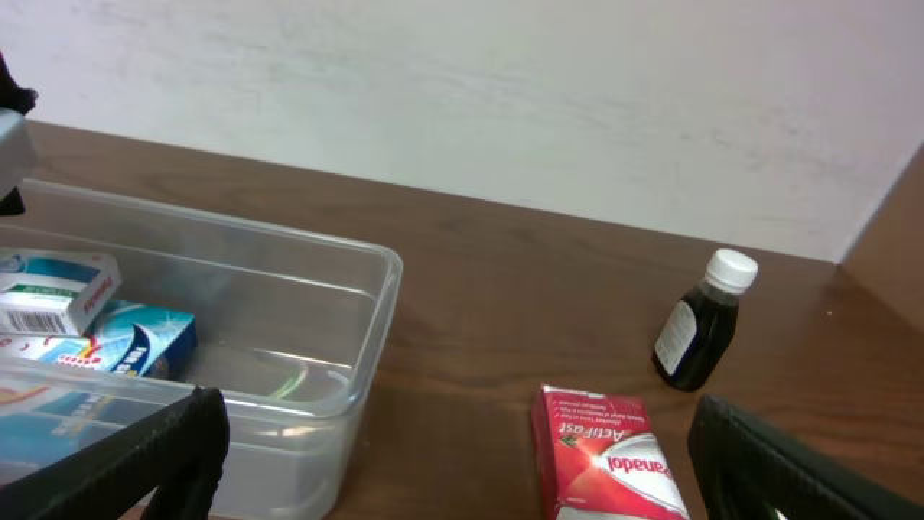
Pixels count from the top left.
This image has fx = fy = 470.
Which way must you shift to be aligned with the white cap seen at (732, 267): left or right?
right
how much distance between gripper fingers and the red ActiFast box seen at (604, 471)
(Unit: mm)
189 millimetres
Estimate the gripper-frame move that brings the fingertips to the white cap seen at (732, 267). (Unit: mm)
right 191 millimetres, down 71 millimetres, forward 224 millimetres
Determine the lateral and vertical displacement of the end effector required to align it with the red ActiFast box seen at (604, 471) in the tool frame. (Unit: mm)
right 77 millimetres, down 135 millimetres
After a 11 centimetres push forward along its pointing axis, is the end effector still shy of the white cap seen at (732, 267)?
yes
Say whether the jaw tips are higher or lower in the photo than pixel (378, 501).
higher
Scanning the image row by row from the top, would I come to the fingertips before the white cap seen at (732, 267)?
no
